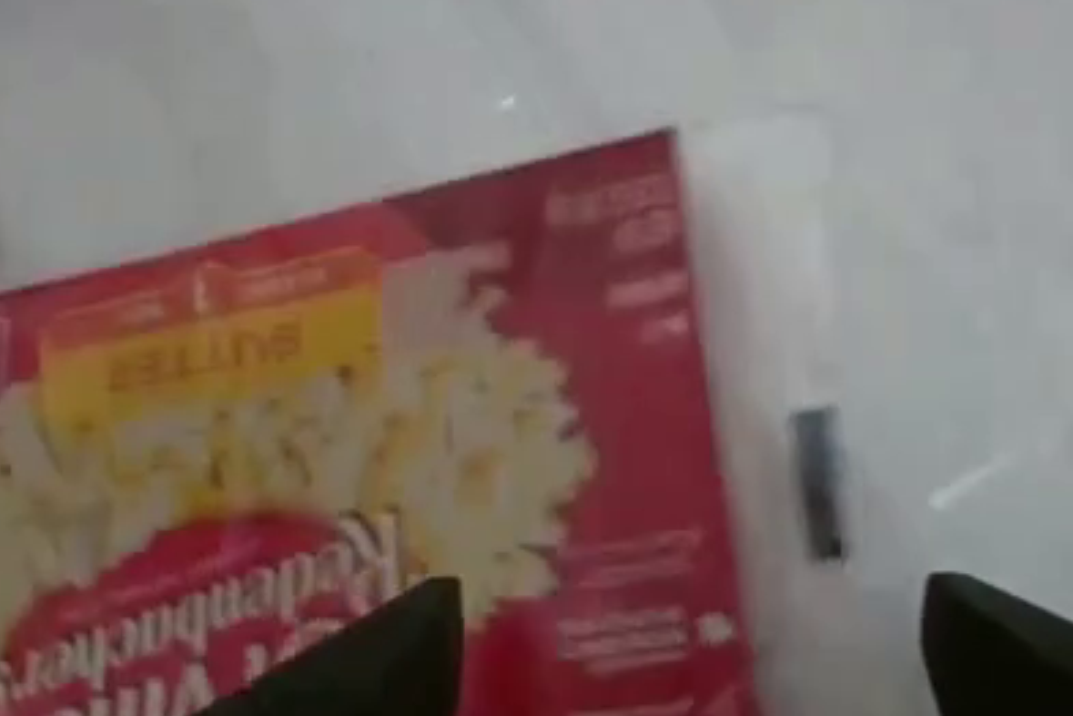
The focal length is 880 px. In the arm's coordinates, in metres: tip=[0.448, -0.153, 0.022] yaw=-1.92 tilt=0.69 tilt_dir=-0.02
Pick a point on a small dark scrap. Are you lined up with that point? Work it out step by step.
Small dark scrap: pixel (823, 482)
Where the gripper would land if lowered vertically: (695, 610)
Gap right in the image ~ 0.017 m
Gap up in the image ~ 0.020 m
Image right, in the arm's axes = (cos(yaw), sin(yaw)) = (cos(-1.92), sin(-1.92)) = (-0.342, -0.940)
Image up, in the arm's axes = (-sin(yaw), cos(yaw)) = (0.940, -0.342)
Move = gap right * image right + gap up * image up = 0.017 * (-0.342, -0.940) + 0.020 * (0.940, -0.342) = (0.013, -0.023) m
New position = tip + move = (0.448, -0.153) + (0.013, -0.023) = (0.461, -0.176) m
Length of the move = sqrt(0.013**2 + (-0.023)**2) = 0.026 m
Lined up (within 0.02 m)? 0.026 >= 0.02, so no
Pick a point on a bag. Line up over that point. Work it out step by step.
Bag: pixel (298, 482)
Where the gripper would land if lowered vertically: (695, 610)
Gap right in the image ~ -0.057 m
Gap up in the image ~ 0.020 m
Image right, in the arm's axes = (cos(yaw), sin(yaw)) = (cos(-1.92), sin(-1.92)) = (-0.342, -0.940)
Image up, in the arm's axes = (-sin(yaw), cos(yaw)) = (0.940, -0.342)
Move = gap right * image right + gap up * image up = -0.057 * (-0.342, -0.940) + 0.020 * (0.940, -0.342) = (0.038, 0.047) m
New position = tip + move = (0.448, -0.153) + (0.038, 0.047) = (0.486, -0.106) m
Length of the move = sqrt(0.038**2 + 0.047**2) = 0.060 m
Lined up before the move (within 0.02 m)? 0.060 >= 0.02, so no
